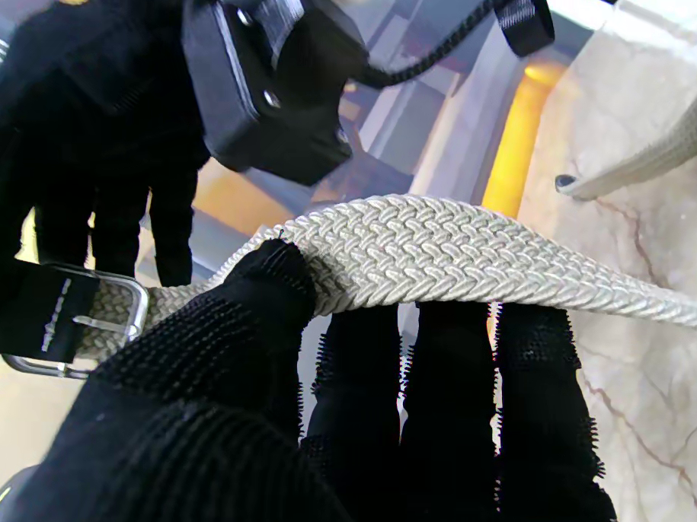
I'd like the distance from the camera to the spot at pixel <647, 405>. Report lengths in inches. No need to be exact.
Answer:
10
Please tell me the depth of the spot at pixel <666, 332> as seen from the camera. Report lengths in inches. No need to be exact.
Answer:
10
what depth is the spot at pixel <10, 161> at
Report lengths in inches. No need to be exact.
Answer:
5
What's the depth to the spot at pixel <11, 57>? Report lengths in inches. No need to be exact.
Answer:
5
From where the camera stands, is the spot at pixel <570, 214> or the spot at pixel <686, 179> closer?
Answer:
spot at pixel <686, 179>
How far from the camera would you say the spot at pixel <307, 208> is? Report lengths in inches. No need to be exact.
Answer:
21
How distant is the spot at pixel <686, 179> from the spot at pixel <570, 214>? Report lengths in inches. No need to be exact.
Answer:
6
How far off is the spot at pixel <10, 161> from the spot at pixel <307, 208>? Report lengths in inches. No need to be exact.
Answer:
17
